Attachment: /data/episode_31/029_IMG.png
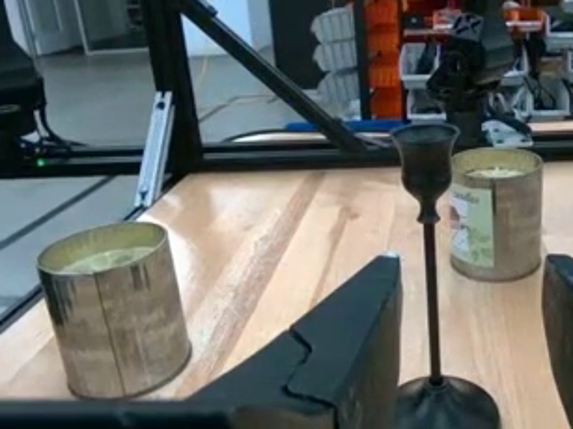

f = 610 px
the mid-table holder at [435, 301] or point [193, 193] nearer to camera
The mid-table holder at [435, 301], by the look of it.

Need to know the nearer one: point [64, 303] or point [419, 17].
That's point [64, 303].

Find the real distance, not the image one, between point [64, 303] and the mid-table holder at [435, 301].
Approximately 22 cm.

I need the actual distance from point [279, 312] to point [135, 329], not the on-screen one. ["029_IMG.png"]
Close to 11 cm.

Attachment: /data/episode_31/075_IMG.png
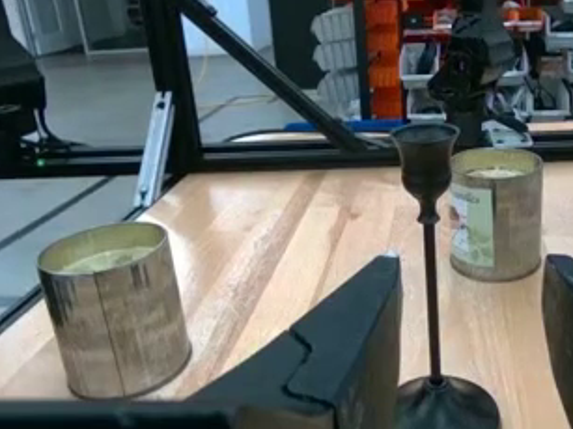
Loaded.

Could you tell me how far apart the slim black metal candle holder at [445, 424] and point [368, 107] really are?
Roughly 260 cm in a straight line.

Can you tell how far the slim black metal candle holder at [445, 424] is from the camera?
It's 31 cm away.

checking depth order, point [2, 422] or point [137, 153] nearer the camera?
Point [2, 422] is nearer.

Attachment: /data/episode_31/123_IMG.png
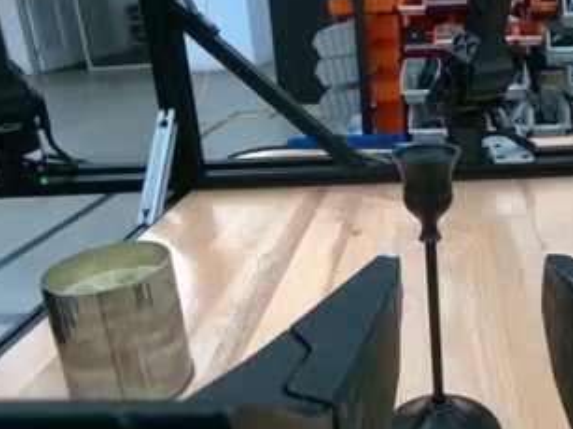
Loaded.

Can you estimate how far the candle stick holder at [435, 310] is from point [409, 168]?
Close to 8 cm.

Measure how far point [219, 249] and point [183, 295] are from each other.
Approximately 10 cm.

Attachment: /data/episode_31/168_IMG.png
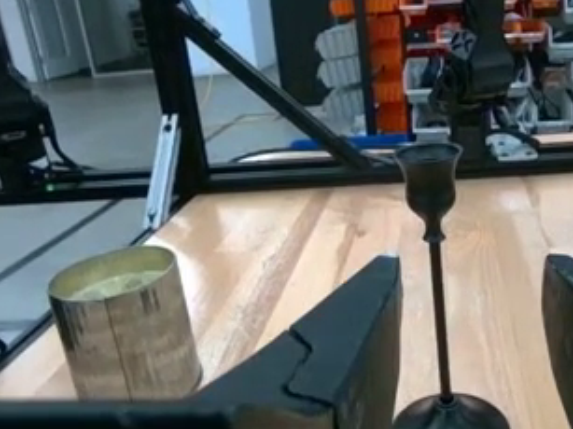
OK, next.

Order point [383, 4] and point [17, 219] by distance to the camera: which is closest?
Point [383, 4] is closest.

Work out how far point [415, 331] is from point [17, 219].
The distance is about 337 cm.

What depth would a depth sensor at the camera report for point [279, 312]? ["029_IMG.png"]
Depth: 47 cm.

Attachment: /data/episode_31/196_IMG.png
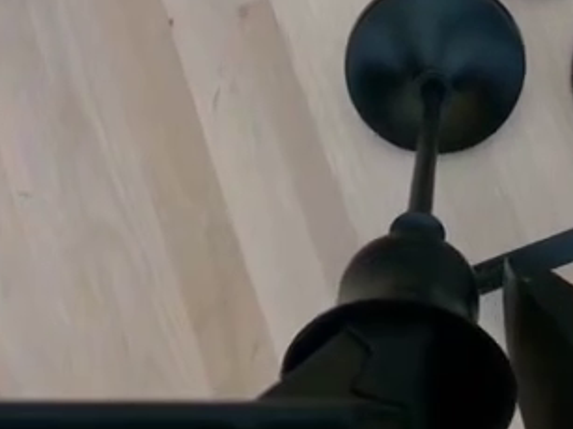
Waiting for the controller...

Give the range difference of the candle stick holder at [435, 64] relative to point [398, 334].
It's 14 cm deeper.

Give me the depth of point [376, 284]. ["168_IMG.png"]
Roughly 9 cm.

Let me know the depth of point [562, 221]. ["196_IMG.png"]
About 23 cm.

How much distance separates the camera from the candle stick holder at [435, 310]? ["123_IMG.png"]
It's 29 cm away.

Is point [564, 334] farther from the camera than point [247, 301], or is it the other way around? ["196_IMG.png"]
Point [247, 301] sits farther back.

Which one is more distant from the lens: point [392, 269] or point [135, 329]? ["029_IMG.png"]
Point [135, 329].

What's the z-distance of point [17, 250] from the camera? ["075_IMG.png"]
Around 283 cm.

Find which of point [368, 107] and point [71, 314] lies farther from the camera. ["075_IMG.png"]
Point [368, 107] is more distant.

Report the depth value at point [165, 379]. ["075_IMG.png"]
Around 41 cm.

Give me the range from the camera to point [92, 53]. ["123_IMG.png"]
525 cm, roughly.

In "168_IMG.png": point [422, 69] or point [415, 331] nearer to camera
Point [415, 331], by the look of it.

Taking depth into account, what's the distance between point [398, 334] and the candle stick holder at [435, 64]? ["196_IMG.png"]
roughly 16 cm

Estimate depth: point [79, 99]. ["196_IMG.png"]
Looks like 45 cm.

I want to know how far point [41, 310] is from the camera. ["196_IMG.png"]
45 cm, roughly.

